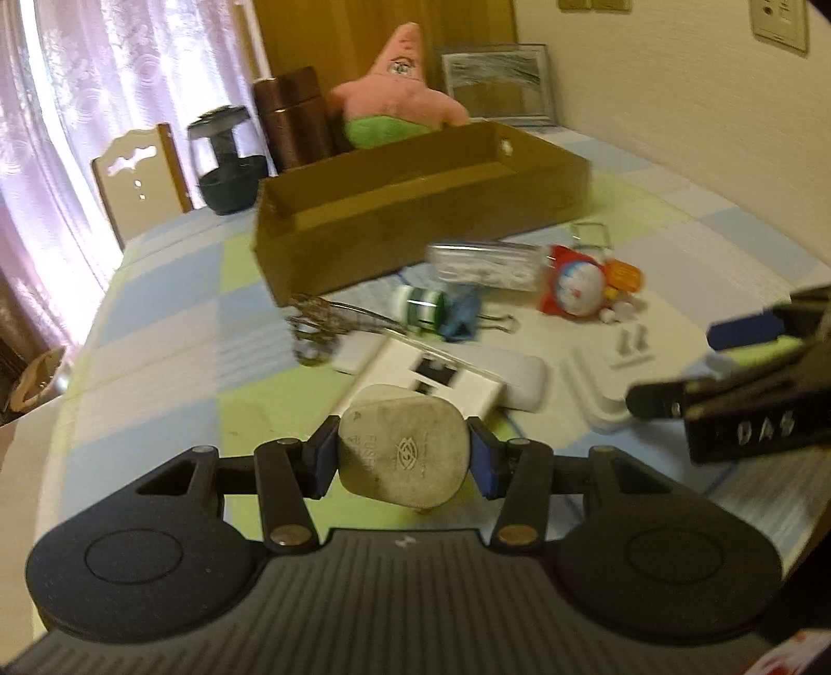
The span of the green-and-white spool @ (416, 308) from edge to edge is 4 centimetres.
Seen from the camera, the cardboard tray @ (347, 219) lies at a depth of 31 centimetres.
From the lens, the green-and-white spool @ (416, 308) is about 28 centimetres away.
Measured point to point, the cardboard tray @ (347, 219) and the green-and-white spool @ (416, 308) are 10 centimetres apart.
